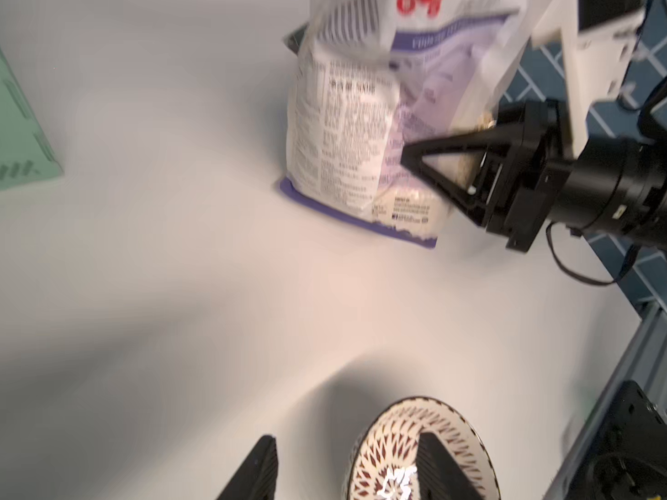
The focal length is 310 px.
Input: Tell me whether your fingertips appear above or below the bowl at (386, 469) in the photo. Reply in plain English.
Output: The fingertips appear above the bowl at (386, 469) in the photo.
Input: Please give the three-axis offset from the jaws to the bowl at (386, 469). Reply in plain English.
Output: I can touch the bowl at (386, 469) with my fingertips by moving 3.0 cm to the right, 15.0 cm down and 8.1 cm forward.
